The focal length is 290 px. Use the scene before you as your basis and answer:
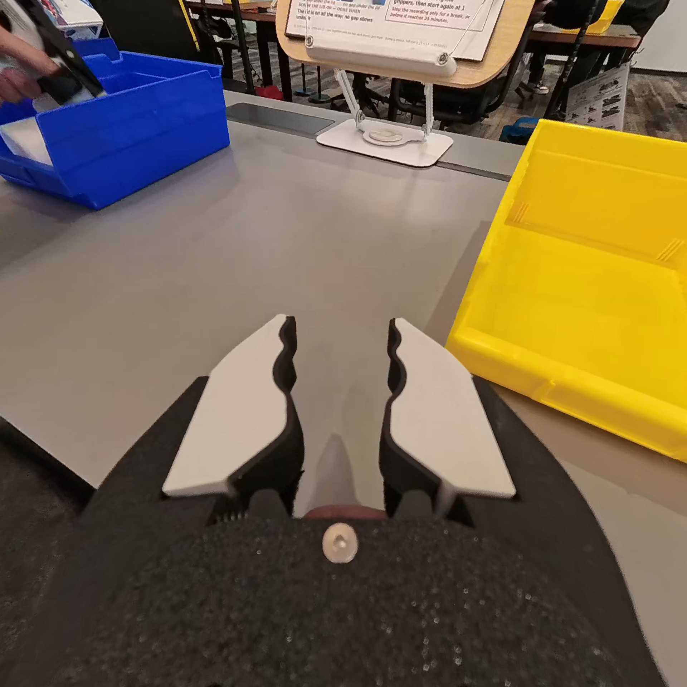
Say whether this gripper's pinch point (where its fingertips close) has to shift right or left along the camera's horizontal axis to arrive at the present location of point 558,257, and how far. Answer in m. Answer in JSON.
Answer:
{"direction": "right", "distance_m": 0.244}

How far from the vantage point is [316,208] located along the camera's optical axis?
0.387 meters

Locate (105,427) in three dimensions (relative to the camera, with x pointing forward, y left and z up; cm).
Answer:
(19.7, 16.3, -5.7)

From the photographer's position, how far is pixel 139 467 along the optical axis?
64 millimetres

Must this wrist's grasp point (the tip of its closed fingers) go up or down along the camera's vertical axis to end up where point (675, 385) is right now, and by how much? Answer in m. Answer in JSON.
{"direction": "down", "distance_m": 0.043}

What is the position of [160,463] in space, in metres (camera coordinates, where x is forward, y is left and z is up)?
(0.065, 0.041, -0.027)

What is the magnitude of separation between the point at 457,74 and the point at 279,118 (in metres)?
0.395

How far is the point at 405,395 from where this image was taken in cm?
8.4

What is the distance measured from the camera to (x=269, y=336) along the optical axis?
0.358 feet

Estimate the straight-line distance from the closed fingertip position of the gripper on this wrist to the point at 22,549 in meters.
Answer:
0.264

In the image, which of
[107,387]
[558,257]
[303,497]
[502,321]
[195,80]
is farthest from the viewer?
[195,80]

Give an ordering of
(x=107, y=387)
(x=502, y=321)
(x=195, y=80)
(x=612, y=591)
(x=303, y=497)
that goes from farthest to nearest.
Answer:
(x=195, y=80) → (x=502, y=321) → (x=107, y=387) → (x=303, y=497) → (x=612, y=591)

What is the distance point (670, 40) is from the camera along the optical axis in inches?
147.01

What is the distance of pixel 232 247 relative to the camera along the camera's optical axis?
328 mm

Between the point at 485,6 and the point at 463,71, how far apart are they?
6.0 centimetres

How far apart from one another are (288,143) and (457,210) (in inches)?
13.58

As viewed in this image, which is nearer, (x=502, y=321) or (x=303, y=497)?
(x=303, y=497)

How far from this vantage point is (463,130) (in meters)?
2.402

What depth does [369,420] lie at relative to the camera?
0.204 metres

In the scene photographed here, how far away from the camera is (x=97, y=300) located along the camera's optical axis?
271 millimetres

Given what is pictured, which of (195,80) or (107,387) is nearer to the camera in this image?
(107,387)

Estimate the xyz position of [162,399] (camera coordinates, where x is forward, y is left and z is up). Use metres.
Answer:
(0.211, 0.132, -0.041)

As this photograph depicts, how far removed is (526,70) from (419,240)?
4.907 m

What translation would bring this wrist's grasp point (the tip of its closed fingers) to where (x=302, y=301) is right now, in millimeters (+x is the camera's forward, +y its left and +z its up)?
(134, 39, 30)

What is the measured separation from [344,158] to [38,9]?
0.373 m

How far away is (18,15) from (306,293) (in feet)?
1.372

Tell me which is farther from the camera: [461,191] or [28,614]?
[461,191]
